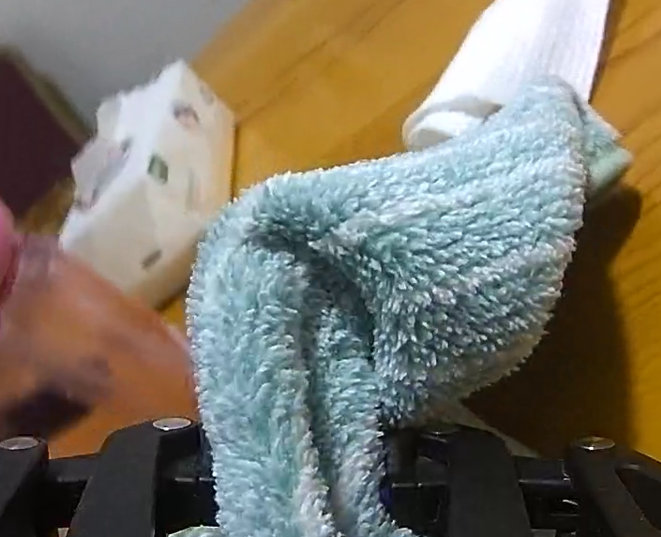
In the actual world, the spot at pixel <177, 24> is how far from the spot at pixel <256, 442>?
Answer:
About 80.4 inches apart.
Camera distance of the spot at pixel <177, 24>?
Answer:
76.5 inches.
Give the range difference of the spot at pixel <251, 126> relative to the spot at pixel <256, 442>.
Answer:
It's 16.5 inches farther away.
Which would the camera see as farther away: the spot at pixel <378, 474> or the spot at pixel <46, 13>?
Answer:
That's the spot at pixel <46, 13>.
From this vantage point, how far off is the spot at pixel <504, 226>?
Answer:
Maybe 3.8 inches.
